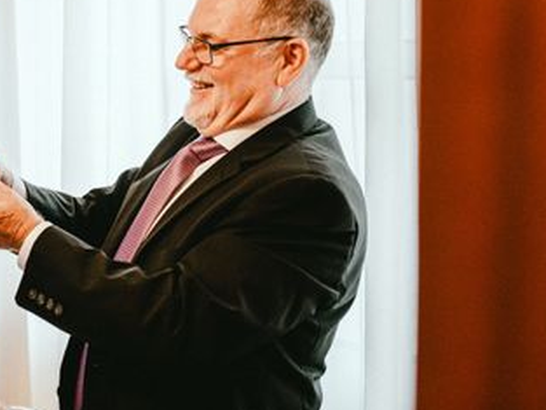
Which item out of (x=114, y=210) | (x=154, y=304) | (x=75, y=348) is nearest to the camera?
(x=154, y=304)

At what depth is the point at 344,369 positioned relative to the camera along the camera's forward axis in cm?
191

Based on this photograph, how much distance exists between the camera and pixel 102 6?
7.39 feet

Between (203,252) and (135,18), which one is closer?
(203,252)

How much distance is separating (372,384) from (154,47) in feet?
2.90

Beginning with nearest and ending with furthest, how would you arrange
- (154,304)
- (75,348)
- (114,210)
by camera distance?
(154,304) < (75,348) < (114,210)

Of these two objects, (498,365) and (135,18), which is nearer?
(498,365)

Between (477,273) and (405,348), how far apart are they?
0.99ft

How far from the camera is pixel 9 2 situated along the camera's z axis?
7.94 ft

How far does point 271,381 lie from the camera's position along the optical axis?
1530mm

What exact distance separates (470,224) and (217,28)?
1.61 feet

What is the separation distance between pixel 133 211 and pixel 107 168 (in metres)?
0.53

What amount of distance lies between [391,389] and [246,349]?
38cm

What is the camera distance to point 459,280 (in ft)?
4.75

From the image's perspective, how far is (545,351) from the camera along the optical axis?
1.35m

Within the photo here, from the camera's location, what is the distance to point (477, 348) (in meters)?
1.42

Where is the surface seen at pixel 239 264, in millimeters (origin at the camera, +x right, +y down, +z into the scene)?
(-46, 82, 1403)

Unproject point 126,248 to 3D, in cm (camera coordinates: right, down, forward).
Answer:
(-24, 7, 164)

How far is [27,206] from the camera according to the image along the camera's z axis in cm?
149

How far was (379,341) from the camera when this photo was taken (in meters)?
1.71

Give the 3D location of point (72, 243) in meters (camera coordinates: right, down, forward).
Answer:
(-0.29, 0.06, 1.45)

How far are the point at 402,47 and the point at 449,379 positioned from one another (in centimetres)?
56
